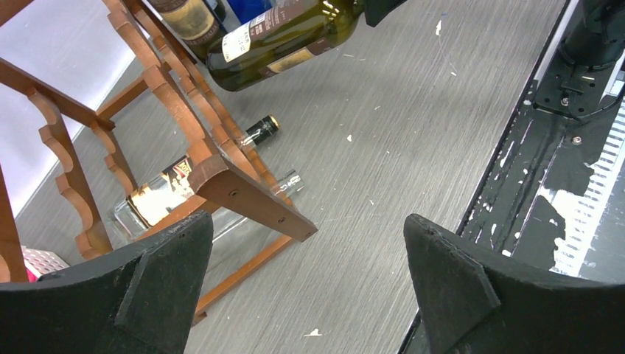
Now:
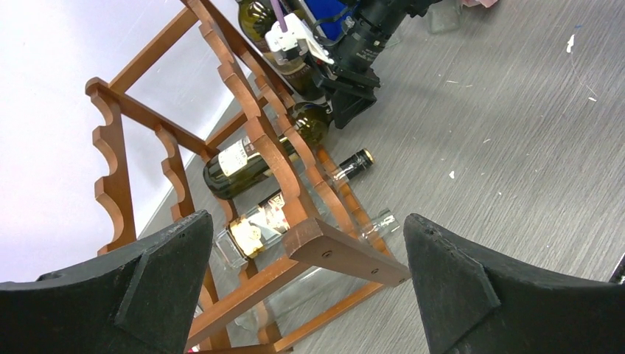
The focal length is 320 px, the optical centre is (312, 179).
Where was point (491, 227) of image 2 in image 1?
[382, 181]
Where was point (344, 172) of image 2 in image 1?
[251, 137]
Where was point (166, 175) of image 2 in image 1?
[46, 144]
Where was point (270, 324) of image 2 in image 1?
hidden
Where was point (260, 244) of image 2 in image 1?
[166, 213]
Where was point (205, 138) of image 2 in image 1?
[95, 108]
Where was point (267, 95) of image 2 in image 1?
[167, 57]
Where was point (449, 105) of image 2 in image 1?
[346, 77]
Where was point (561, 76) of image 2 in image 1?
[433, 54]
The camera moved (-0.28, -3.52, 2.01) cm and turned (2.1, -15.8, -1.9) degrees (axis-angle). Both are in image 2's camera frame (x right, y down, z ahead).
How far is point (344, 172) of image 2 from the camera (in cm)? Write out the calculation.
Match in image 1: (251, 137)
Lens distortion: small
With the camera's turn undone = (251, 137) rotated by (-2.1, 15.8, 1.9) degrees = (341, 149)
Shift in y = 149 - 172 = -23 px
Pixels from centre = 149 - 179 = -30 px
Depth = (focal length · move down - pixels from centre · move ahead) / shift = (320 · (-3.52) - (-30) · 2.01) / (-23) = (-1126.4 - (-60.3)) / (-23) = -1066.1 / (-23) = 46.4 cm
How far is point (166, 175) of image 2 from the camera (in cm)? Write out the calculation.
Match in image 1: (46, 144)
Lens distortion: small
With the camera's turn undone = (46, 144) rotated by (-2.1, 15.8, 1.9) degrees = (171, 154)
Shift in y = 154 - 175 = -21 px
Pixels from centre = 154 - 179 = -25 px
Depth = (focal length · move down - pixels from centre · move ahead) / shift = (320 · (-3.52) - (-25) · 2.01) / (-21) = (-1126.4 - (-50.25)) / (-21) = -1076.15 / (-21) = 51.2 cm
